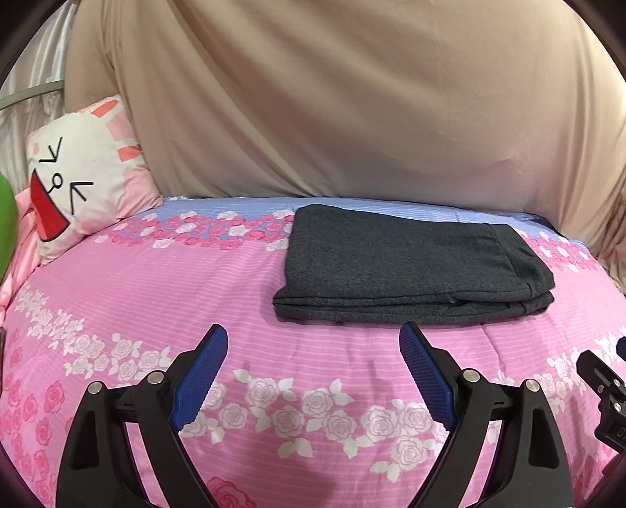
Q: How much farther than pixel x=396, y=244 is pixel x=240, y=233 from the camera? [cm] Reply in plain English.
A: Pixel x=240, y=233 is 7.8 cm farther back.
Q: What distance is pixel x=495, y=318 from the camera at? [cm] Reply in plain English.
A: The camera is 19.0 cm from pixel x=495, y=318.
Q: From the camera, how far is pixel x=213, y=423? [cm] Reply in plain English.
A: It's about 12.6 cm away.
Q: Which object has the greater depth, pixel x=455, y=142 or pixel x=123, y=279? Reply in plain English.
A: pixel x=455, y=142
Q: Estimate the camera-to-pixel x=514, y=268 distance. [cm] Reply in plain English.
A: 21.8 cm from the camera.
